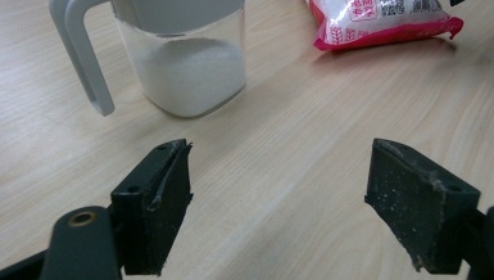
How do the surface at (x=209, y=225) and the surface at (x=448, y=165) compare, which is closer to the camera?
surface at (x=209, y=225)
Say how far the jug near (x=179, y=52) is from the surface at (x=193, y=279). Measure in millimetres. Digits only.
121
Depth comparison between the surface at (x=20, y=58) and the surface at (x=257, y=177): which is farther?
surface at (x=20, y=58)
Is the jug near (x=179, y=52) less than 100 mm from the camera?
no
